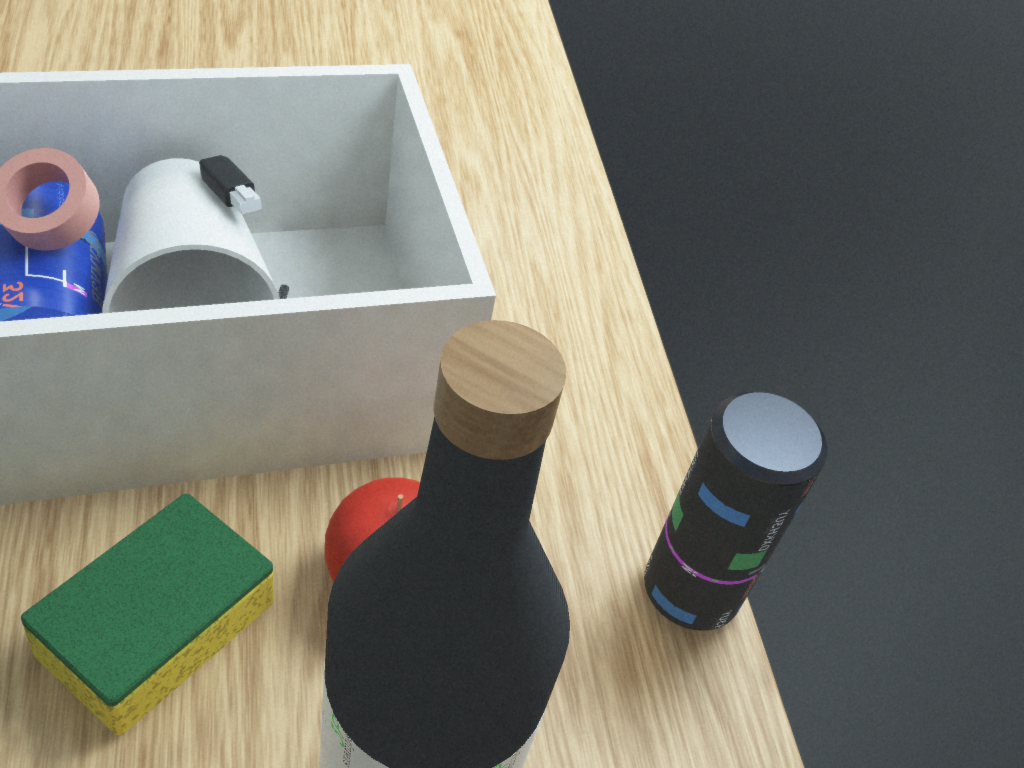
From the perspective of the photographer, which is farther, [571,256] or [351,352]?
[571,256]

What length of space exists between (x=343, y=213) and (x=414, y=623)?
46.1 cm

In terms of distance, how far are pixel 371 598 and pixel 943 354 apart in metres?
1.942

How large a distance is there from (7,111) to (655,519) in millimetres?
422

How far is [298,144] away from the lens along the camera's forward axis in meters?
0.675

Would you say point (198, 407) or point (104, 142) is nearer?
point (198, 407)

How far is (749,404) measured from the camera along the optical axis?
1.636 feet

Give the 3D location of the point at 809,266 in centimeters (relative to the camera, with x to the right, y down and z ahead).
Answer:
(58.5, -23.1, 217.7)

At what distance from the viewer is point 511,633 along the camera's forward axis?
12.33 inches

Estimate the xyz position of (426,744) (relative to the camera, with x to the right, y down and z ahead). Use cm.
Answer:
(-2.5, 10.7, 32.9)

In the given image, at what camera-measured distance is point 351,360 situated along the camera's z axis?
1.801 ft

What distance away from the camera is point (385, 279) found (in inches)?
27.85

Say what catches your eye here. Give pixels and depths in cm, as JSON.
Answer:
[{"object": "can", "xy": [733, 508], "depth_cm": 49.4}]

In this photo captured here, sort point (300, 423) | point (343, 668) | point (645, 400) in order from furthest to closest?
1. point (645, 400)
2. point (300, 423)
3. point (343, 668)

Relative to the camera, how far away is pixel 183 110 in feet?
2.088

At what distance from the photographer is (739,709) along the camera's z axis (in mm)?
546

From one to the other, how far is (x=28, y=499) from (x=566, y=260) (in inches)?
14.49

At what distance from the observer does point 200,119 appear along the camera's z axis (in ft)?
2.112
